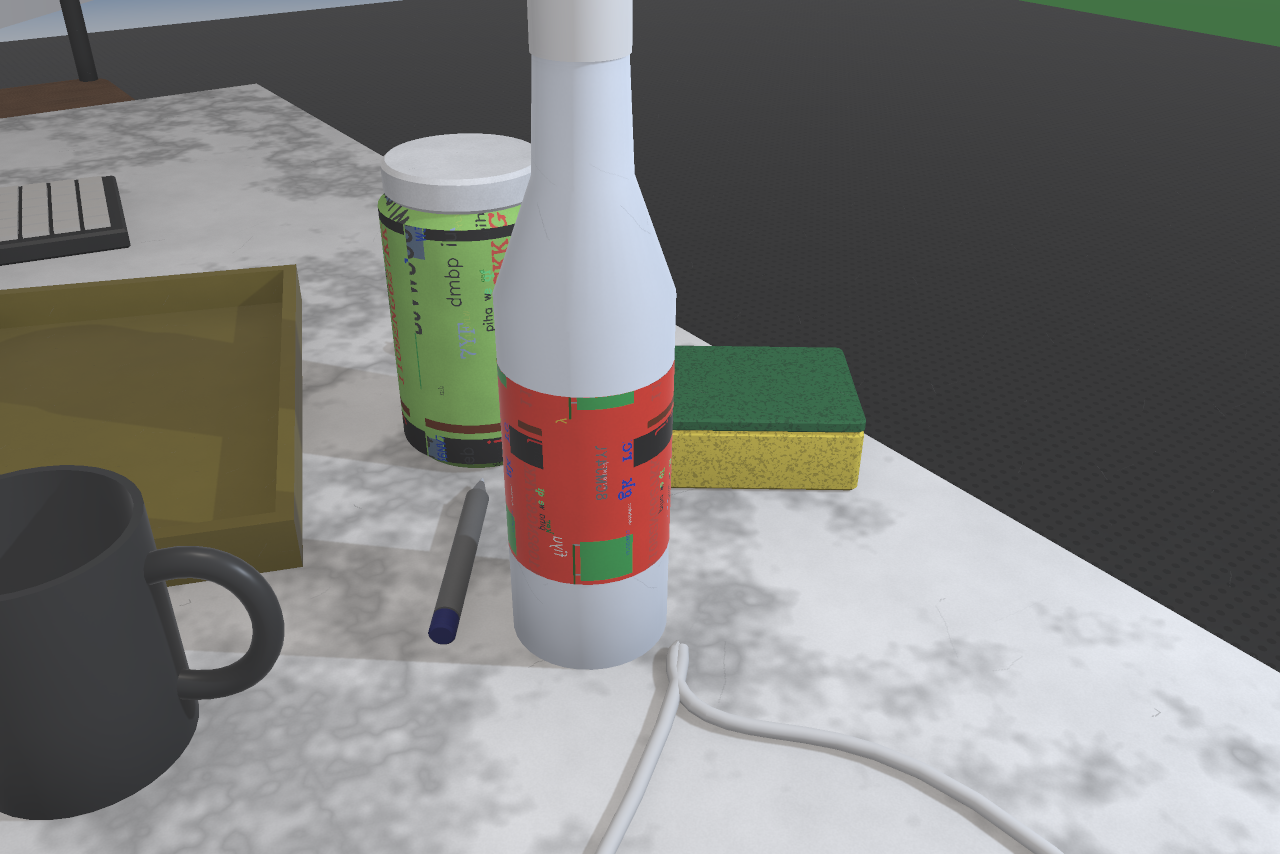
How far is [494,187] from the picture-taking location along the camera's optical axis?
44.7 cm

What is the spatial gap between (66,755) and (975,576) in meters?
0.34

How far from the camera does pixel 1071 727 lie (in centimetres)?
37.8

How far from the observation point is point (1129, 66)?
3.96m

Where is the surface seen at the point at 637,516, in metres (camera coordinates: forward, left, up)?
(0.372, 0.001, -0.031)

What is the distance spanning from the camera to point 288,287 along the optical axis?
0.64 m

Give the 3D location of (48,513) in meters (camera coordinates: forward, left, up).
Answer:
(0.361, 0.197, -0.029)

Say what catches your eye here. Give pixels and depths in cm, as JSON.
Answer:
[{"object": "mug", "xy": [102, 642], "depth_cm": 32.1}, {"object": "bottle", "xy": [585, 357], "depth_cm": 33.4}]

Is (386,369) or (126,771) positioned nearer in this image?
(126,771)

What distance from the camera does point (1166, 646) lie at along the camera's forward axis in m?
0.41

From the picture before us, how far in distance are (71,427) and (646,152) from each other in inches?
101.76

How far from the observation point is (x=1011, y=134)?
10.440 feet

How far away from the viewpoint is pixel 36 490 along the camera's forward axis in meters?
0.36

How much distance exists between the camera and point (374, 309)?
668 millimetres

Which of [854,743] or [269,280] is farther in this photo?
[269,280]

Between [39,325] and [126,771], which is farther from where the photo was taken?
[39,325]

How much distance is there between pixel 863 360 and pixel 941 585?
5.003ft

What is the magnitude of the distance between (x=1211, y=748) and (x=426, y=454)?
0.34 m
